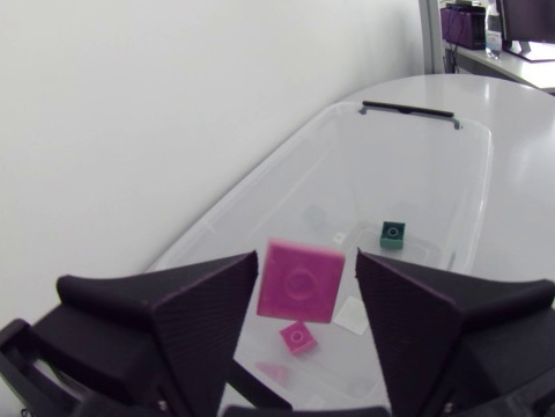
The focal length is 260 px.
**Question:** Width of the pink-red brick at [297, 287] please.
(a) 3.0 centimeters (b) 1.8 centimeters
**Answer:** (a)

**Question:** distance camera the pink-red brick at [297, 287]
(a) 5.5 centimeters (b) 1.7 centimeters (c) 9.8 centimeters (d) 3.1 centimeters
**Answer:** (c)

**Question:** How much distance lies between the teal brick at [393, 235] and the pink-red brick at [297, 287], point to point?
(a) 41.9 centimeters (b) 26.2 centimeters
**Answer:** (b)

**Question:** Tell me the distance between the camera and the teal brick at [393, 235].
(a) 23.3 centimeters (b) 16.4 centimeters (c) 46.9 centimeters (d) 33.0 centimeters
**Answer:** (d)

